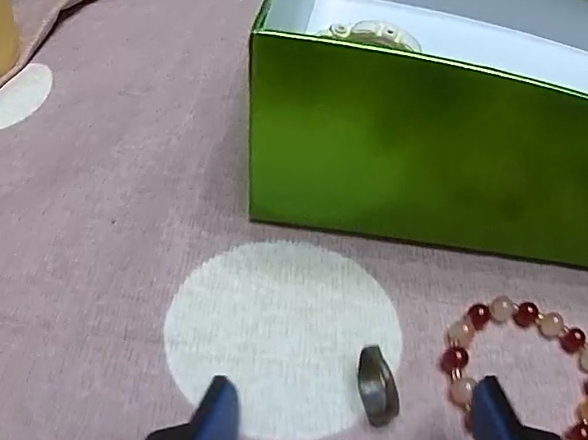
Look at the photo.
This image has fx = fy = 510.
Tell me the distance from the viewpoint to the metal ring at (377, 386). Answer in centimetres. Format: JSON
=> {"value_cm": 13.5}
